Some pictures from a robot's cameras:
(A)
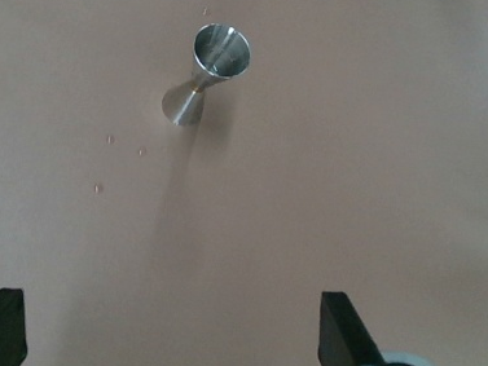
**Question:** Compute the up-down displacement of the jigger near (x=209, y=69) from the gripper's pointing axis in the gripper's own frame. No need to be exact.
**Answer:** Up by 7cm

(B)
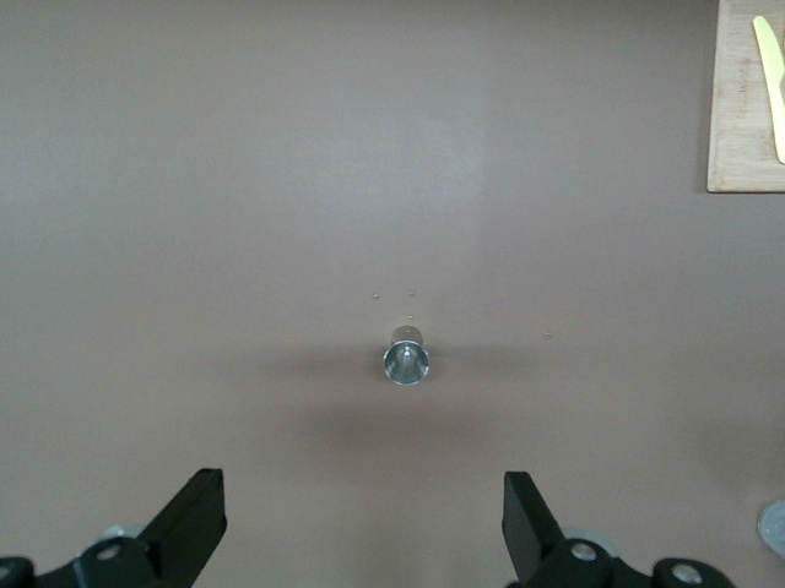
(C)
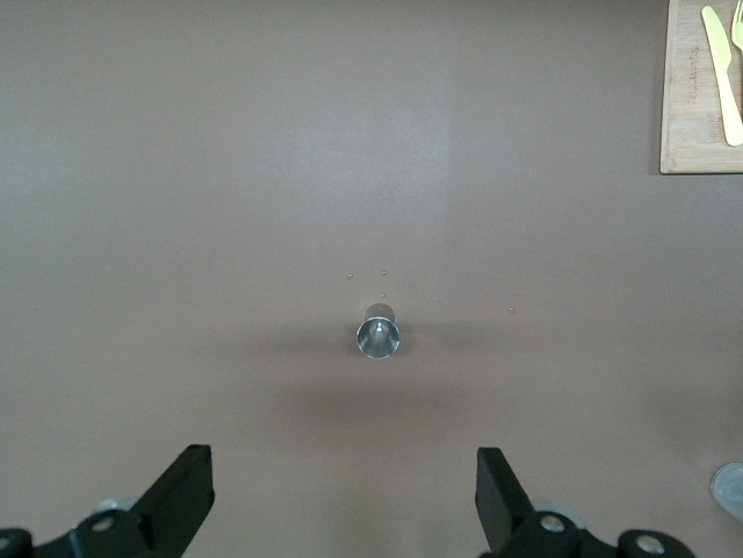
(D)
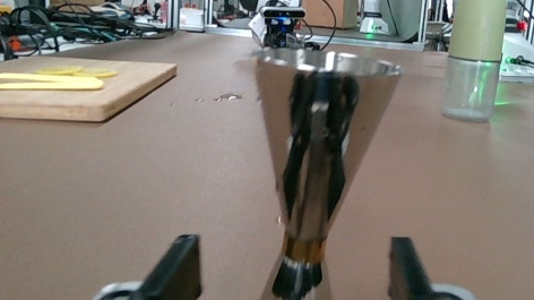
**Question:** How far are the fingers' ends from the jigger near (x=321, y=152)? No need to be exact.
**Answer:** 6cm

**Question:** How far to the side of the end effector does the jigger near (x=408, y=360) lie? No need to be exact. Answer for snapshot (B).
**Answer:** Right by 2cm

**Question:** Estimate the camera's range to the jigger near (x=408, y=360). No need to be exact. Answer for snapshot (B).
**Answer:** 55cm

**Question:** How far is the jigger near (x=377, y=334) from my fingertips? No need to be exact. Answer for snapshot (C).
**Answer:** 41cm

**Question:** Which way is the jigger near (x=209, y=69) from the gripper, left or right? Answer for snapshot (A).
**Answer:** Right

